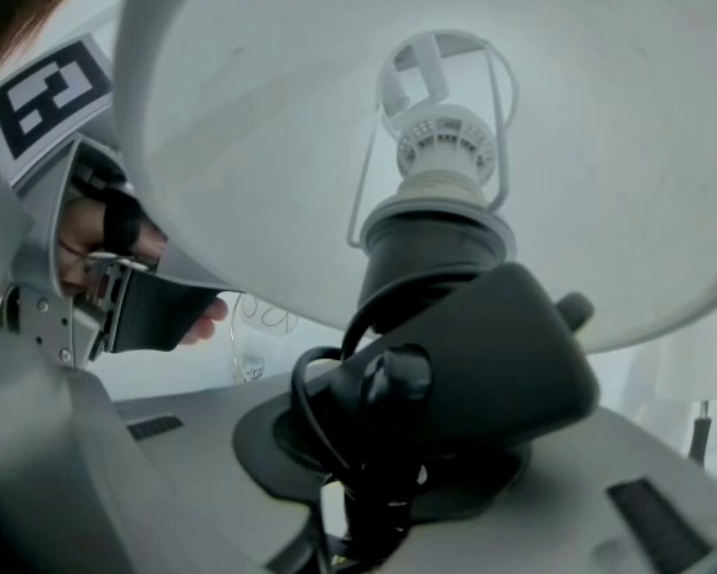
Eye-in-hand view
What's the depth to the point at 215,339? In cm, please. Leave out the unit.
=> 51.3
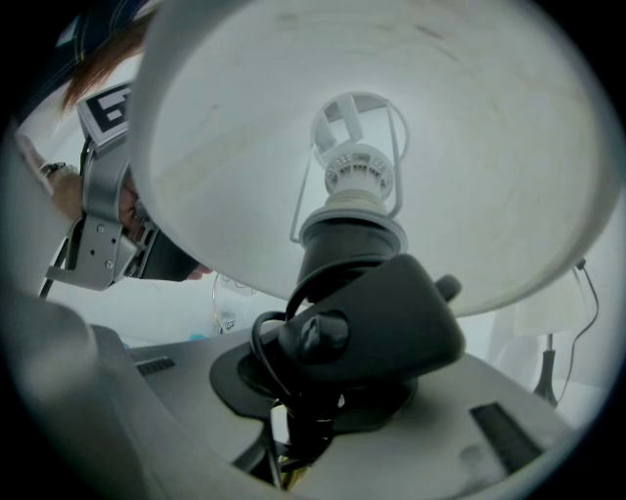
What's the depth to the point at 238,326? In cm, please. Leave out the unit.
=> 55.1
